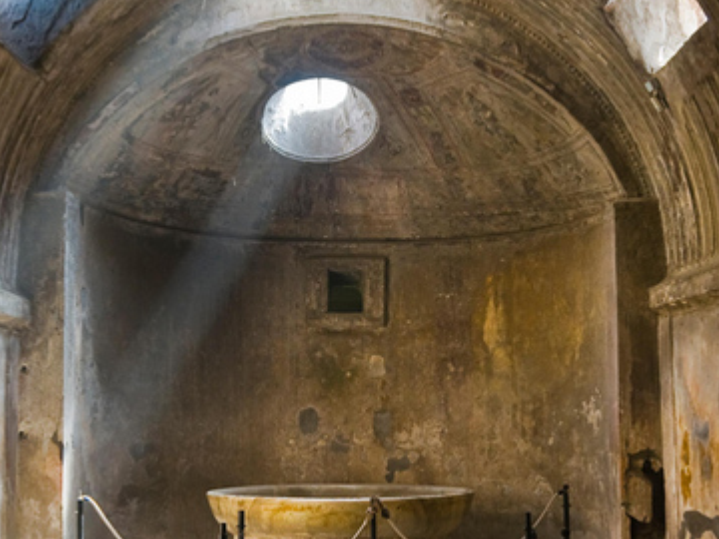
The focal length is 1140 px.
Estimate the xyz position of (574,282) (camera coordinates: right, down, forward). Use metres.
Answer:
(2.49, 0.15, 13.22)

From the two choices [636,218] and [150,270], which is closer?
[636,218]

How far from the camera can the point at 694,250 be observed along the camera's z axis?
10.8 meters

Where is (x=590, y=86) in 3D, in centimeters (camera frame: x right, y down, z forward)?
(234, -185, 1164)

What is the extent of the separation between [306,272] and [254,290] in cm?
72

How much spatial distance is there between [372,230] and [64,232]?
470cm

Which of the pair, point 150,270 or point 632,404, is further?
point 150,270

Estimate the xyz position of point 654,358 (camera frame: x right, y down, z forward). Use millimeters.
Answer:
(3043, 921, 11753)

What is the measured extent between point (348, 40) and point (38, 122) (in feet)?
11.3

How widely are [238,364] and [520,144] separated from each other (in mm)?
4636

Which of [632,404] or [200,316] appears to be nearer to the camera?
[632,404]

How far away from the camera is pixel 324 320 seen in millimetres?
14944

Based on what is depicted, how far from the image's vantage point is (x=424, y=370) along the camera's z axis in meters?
14.8

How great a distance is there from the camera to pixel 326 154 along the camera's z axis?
14.7 metres

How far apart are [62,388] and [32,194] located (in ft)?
6.48

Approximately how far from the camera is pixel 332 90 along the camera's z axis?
49.8 ft

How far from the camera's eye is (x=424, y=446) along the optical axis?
14.7 m

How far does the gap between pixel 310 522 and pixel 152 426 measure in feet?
11.6

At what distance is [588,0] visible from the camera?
10259mm

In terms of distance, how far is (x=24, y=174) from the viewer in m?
11.2

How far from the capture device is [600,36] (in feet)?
34.8
